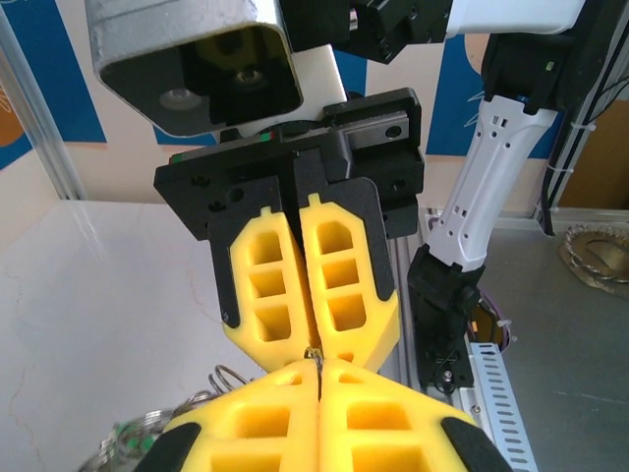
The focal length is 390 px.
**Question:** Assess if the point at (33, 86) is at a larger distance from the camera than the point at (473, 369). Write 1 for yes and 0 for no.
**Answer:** 1

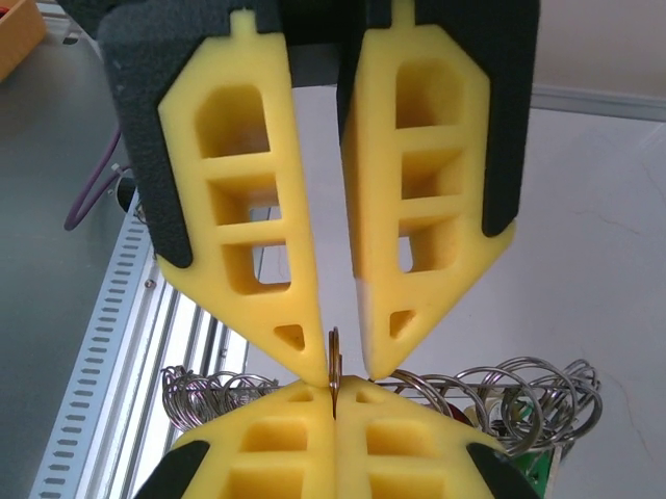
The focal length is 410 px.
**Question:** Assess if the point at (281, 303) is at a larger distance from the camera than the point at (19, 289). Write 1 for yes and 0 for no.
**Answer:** 0

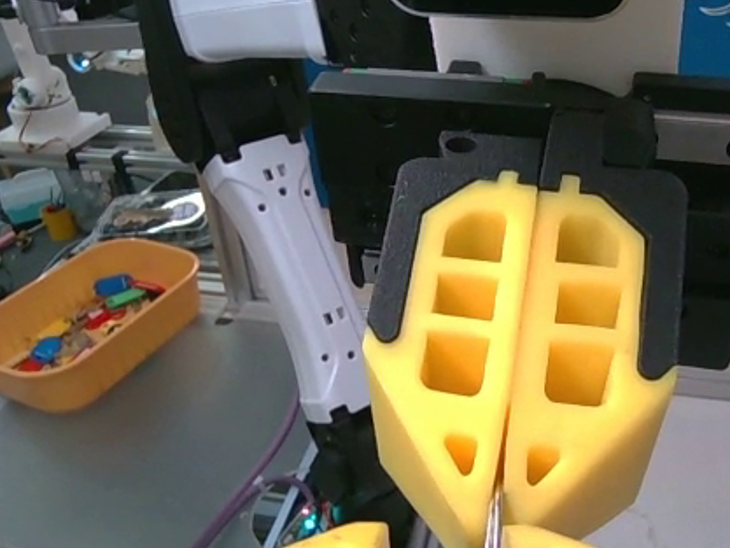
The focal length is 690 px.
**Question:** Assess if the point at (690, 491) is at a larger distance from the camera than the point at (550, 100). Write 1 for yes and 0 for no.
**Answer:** 1

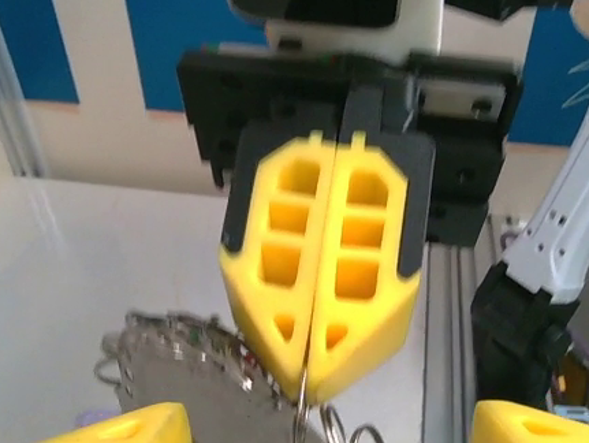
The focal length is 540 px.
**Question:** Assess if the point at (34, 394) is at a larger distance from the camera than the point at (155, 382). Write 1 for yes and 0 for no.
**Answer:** 1

